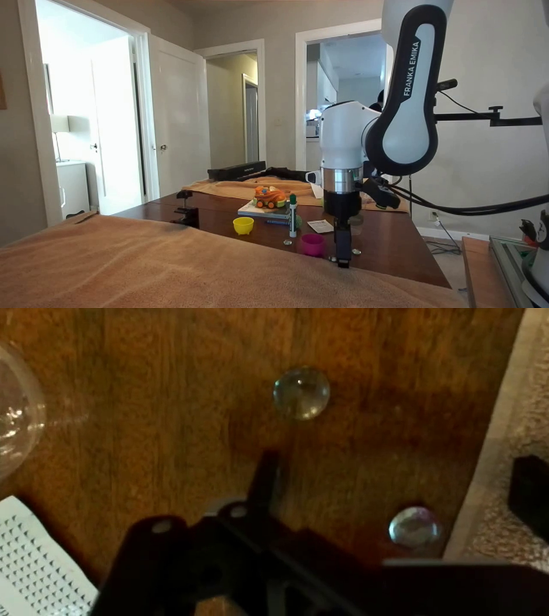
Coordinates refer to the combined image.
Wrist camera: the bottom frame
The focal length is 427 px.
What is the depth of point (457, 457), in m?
0.155
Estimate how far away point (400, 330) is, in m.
0.142
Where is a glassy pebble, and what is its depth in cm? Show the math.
Position in the image: (415, 526)
Endpoints: (391, 538), (435, 518)
Apparent size = √((435 − 391)² + (538 − 518)²) = 48 px
True size ≈ 1.9 cm
Distance from the camera = focal length × true size ÷ apparent size = 427 × 1.9 ÷ 48 = 16.9 cm
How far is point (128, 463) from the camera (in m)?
0.159
